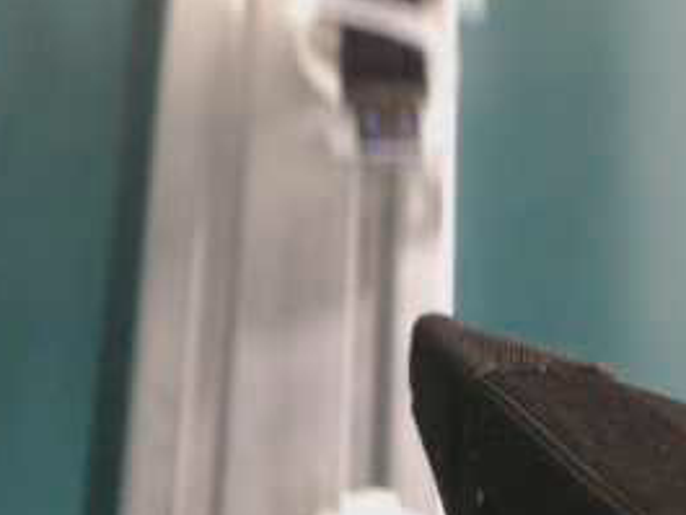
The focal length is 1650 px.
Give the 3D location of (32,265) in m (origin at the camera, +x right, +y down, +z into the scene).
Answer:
(-0.065, 0.002, 0.345)

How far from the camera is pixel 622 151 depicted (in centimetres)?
36.4

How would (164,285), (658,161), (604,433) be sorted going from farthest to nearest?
(658,161)
(164,285)
(604,433)

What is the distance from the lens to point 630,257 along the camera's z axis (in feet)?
1.162

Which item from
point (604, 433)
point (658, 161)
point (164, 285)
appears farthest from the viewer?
point (658, 161)

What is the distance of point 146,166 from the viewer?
0.356 m

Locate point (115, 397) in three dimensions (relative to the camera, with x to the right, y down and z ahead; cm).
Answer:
(-4.6, 2.9, 33.5)

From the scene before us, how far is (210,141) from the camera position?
33.6 cm

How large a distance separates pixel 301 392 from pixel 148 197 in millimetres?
51

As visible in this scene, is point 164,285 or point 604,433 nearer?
point 604,433

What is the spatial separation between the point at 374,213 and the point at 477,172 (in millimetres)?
37

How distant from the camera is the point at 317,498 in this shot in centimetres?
31.0

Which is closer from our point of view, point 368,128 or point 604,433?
point 604,433

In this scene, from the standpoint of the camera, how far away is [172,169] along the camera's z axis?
333mm

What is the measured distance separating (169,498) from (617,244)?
0.113 meters

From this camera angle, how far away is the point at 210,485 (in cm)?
30.9

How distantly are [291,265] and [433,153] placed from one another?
0.038m

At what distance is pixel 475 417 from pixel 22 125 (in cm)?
24.2

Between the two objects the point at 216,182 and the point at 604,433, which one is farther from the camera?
the point at 216,182

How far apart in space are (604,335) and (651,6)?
0.081 m

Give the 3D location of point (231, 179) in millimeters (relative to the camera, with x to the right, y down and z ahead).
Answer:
(-23, -16, 334)

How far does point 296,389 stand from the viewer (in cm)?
31.8

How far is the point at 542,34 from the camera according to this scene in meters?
0.375
